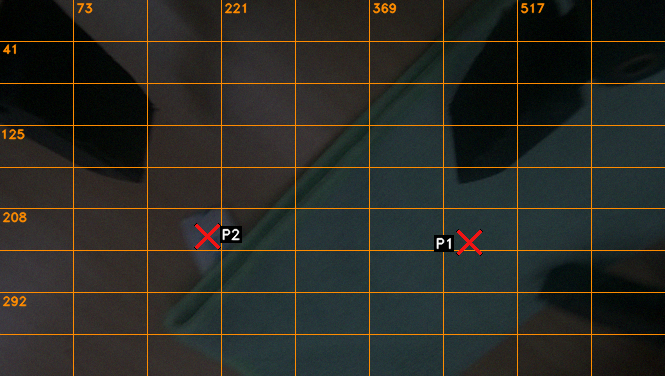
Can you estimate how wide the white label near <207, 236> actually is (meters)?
0.022m.

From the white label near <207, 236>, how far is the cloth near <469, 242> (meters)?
0.108m.

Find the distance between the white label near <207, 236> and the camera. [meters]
0.139m.

